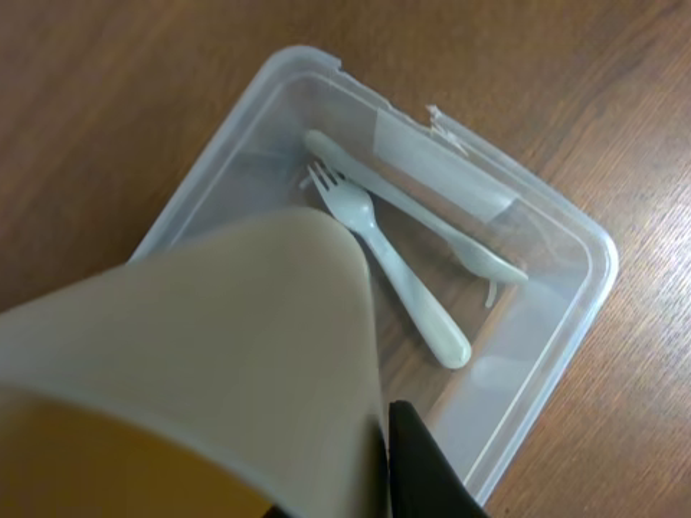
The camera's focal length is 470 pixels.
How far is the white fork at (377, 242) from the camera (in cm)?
29.8
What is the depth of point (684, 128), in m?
0.310
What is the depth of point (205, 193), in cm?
22.2
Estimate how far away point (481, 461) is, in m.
0.206
